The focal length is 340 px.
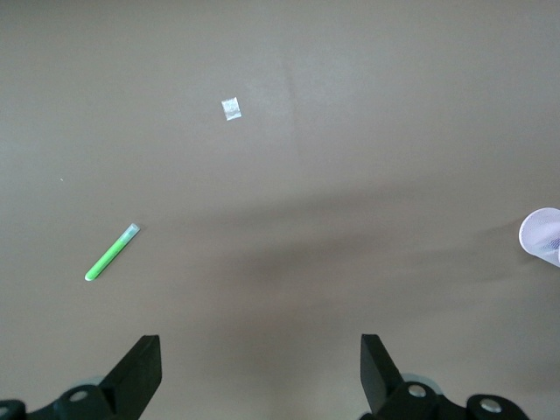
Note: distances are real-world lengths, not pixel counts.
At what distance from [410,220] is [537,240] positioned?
0.200m

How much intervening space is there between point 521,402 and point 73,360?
82.8 centimetres

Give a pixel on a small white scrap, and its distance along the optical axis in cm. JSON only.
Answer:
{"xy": [232, 108], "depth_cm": 52.0}

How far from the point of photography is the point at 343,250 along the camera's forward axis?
56.4 cm

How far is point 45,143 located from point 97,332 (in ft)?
1.115

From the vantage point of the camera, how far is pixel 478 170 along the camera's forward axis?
53.0 cm

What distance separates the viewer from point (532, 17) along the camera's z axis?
1.581 ft

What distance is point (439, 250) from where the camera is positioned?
22.02 inches

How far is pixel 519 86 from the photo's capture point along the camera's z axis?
1.647ft

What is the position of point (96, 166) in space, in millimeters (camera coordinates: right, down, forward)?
(-301, -76, 545)

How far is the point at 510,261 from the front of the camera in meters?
0.560

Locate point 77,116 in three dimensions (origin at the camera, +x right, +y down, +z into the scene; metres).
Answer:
(-0.323, -0.153, 0.528)

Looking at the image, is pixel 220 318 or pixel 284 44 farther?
pixel 220 318

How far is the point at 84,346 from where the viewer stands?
61.5 cm

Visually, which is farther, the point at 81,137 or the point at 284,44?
the point at 81,137

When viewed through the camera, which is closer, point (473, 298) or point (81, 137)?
point (81, 137)

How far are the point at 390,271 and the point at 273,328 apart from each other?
8.89 inches

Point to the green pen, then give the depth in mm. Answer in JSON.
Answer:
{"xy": [112, 252], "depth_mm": 566}

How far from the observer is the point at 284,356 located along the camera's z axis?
1.997 feet
